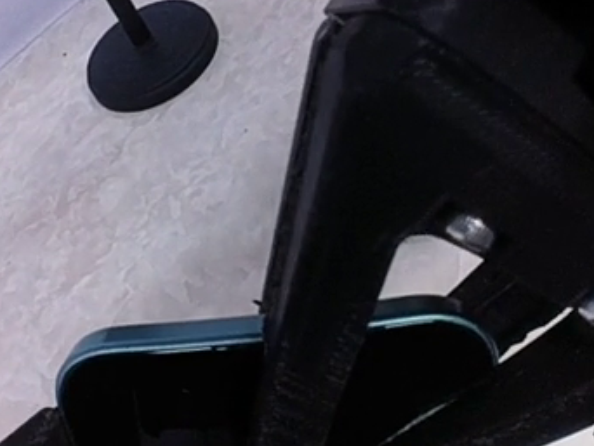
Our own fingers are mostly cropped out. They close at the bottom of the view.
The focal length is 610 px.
Question: What's the move from fingertips to the phone at (157, 400), per gripper axis?
Answer: left 29 mm, then up 10 mm, then forward 1 mm

Question: How far is the stand at (160, 49) from the end effector fingertips?
Answer: 401 mm

